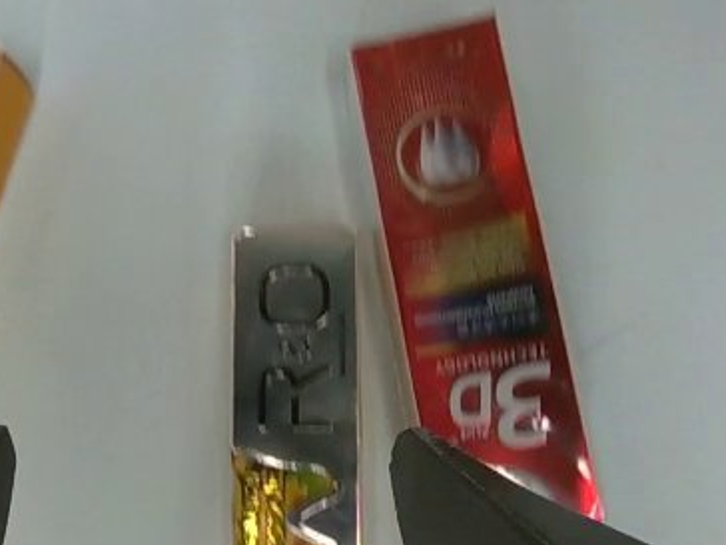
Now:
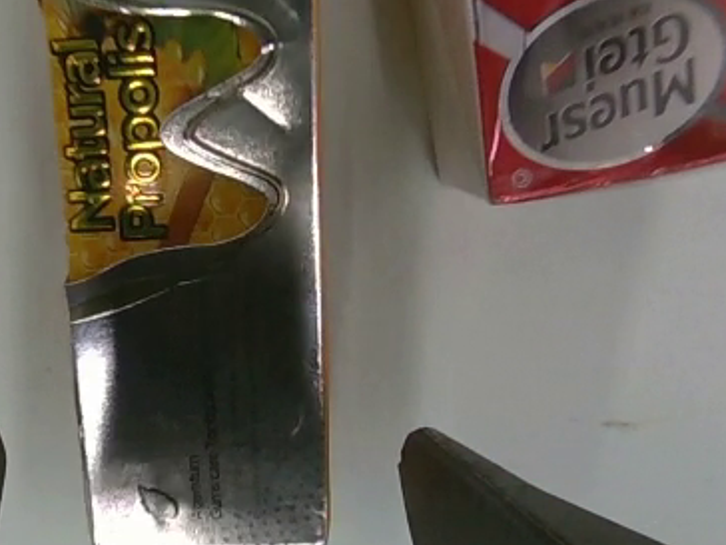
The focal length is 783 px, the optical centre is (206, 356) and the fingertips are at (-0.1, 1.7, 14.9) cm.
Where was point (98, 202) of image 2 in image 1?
out of view
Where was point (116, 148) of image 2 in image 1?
[263, 523]
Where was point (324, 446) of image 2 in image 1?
out of view
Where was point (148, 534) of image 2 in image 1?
out of view
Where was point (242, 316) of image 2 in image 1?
out of view
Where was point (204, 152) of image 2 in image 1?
[305, 530]
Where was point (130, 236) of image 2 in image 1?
out of view
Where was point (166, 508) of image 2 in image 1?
out of view
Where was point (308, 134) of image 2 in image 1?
[355, 527]
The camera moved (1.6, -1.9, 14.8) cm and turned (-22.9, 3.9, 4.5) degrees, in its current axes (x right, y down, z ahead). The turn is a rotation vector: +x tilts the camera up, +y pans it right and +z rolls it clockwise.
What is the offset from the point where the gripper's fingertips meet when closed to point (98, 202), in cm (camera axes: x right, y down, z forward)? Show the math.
Match in image 1: out of view, so can't triangulate
Depth ~ 13.7 cm
Right of the camera = (x - centre x) * depth / focal length = (98 - 206) * 13.7 / 783 = -1.9 cm
Down from the camera = (y - centre y) * depth / focal length = (202 - 356) * 13.7 / 783 = -2.7 cm
Offset = (right, down, depth) - fingertips = (-1.9, -2.7, 13.7) - (-0.1, 1.7, 14.9) = (-1.8, -4.4, -1.2) cm
Between the fingers? no
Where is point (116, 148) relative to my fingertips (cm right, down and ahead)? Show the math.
Match in image 1: (263, 523)
Lens distortion: small
With the camera's turn undone = (263, 523) rotated by (22.9, -3.9, -4.5) degrees = (209, 203)
Parallax in x = 209 - 116 = 93 px
Pixels from centre = 209 - 206 = 3 px
Depth = (focal length * move right - pixels from centre * move ahead) / parallax = (783 * 1.6 - 3 * 14.8) / 93 = (1252.8 - 44.4) / 93 = 1208.4 / 93 = 13.0 cm
Right of the camera = (x - centre x) * depth / focal length = (116 - 206) * 13.0 / 783 = -1.5 cm
Down from the camera = (y - centre y) * depth / focal length = (148 - 356) * 13.0 / 783 = -3.5 cm
Offset = (right, down, depth) - fingertips = (-1.5, -3.5, 13.0) - (-0.1, 1.7, 14.9) = (-1.4, -5.2, -1.9) cm
Between the fingers? no
